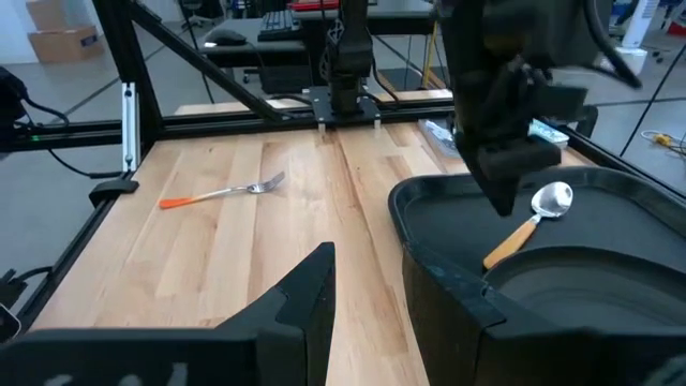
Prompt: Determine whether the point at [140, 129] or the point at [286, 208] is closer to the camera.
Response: The point at [286, 208].

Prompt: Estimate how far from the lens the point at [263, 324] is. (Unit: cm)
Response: 6.0 cm.

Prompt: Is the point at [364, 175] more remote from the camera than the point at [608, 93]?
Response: No.

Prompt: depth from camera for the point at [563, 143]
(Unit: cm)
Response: 57.8 cm.

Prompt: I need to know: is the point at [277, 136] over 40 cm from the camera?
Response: Yes.

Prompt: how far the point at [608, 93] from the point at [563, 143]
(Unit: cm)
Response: 330.8 cm.

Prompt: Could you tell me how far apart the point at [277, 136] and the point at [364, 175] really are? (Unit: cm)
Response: 20.5 cm.

